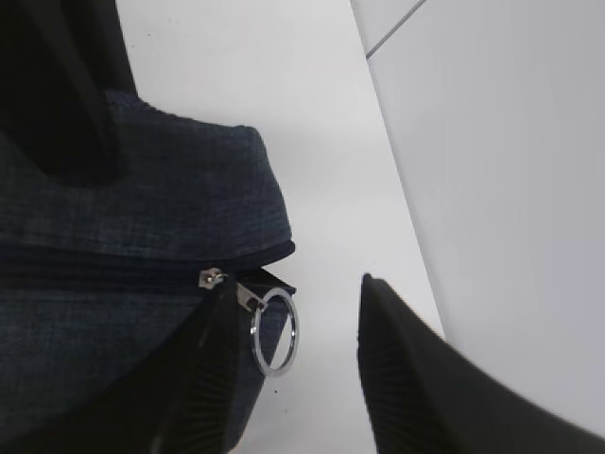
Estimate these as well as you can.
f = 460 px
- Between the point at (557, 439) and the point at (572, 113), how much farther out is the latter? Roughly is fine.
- 10 inches
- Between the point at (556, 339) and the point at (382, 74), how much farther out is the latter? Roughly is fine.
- 6 inches
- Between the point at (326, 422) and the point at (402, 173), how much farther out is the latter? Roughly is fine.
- 5 inches
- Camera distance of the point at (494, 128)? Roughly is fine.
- 14 inches
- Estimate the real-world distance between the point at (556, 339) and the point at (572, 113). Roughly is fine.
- 6 inches
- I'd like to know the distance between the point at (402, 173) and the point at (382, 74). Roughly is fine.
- 4 inches
